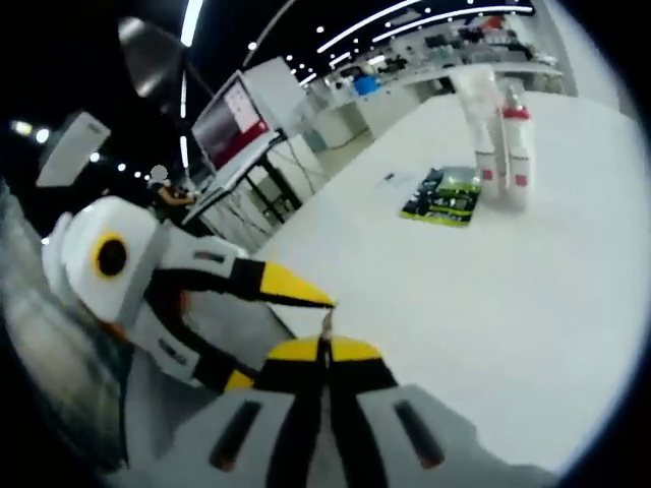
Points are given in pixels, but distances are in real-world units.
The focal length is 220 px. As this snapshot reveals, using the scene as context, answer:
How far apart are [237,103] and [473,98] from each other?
1.966 ft

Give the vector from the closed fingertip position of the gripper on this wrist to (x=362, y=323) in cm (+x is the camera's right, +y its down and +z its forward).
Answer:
(3.0, 3.5, 9.7)

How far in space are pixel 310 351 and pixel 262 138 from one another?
1.887 ft

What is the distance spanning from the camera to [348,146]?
11.231 feet

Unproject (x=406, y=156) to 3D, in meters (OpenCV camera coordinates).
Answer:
(0.193, -0.209, 0.457)

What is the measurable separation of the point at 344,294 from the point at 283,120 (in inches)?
183.77

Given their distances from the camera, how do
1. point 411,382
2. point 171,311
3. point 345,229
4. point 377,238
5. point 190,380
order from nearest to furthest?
point 190,380 < point 171,311 < point 411,382 < point 377,238 < point 345,229

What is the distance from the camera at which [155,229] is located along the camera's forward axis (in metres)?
0.107

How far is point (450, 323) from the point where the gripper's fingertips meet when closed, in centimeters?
11.7

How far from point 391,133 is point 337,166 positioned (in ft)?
8.030

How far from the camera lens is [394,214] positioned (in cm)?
33.2

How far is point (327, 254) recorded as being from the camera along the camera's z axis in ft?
1.149

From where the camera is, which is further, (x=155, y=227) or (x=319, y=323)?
(x=319, y=323)

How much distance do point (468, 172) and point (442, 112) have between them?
483 millimetres

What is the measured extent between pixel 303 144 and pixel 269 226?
89.5 centimetres

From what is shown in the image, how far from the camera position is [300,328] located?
10.32 inches

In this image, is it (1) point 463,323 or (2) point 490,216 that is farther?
(2) point 490,216

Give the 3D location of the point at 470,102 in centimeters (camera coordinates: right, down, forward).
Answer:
(17.4, -17.0, 17.0)

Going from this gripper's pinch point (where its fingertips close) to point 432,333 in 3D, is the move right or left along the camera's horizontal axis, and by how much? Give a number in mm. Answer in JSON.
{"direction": "right", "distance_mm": 91}

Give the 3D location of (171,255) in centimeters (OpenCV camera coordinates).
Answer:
(-10.8, 0.9, 12.1)

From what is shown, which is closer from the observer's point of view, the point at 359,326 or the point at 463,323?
the point at 463,323

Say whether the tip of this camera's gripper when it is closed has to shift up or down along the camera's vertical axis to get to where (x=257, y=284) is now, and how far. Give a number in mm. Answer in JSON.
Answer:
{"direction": "up", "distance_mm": 31}

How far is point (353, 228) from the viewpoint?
363 mm

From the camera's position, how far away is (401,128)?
625mm

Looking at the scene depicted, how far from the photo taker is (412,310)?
20.3 cm

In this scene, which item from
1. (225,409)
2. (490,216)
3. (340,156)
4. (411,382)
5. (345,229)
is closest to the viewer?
(225,409)

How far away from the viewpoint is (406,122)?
2.165ft
